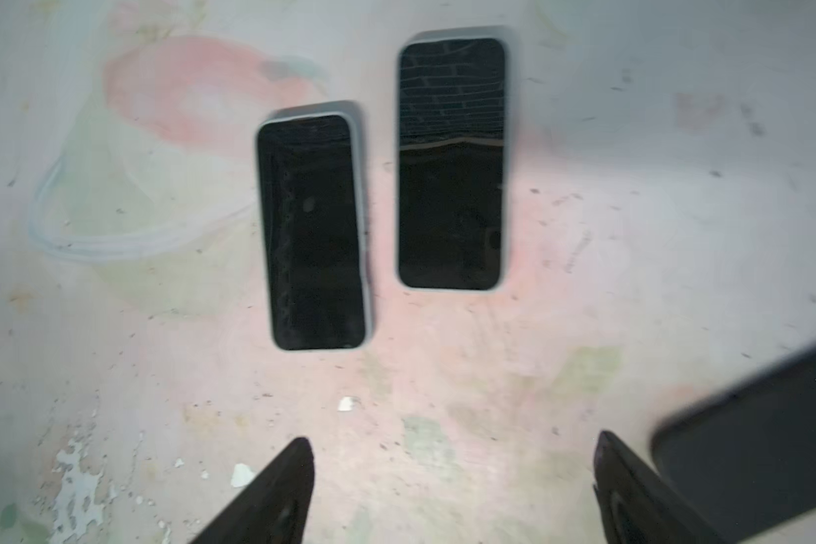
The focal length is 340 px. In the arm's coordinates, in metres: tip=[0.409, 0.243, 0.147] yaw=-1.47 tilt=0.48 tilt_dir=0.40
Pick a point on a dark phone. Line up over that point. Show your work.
Dark phone: pixel (811, 431)
Going straight down, the gripper lands at: (474, 338)
Gap right in the image ≈ 0.200 m
Gap up in the image ≈ -0.045 m
Image right, in the arm's axes = (cos(yaw), sin(yaw)) = (cos(-1.47), sin(-1.47)) = (0.101, -0.995)
Image up, in the arm's axes = (-sin(yaw), cos(yaw)) = (0.995, 0.101)
Move = gap right × image right + gap up × image up = 0.200 × (0.101, -0.995) + (-0.045) × (0.995, 0.101) = (-0.025, -0.204) m
Goal = tip + move = (0.409, 0.243) + (-0.025, -0.204) = (0.384, 0.039) m
Distance to move = √((-0.025)² + (-0.204)²) = 0.206 m
Lined up before the move (within 0.02 m)? 0.206 ≥ 0.02, so no
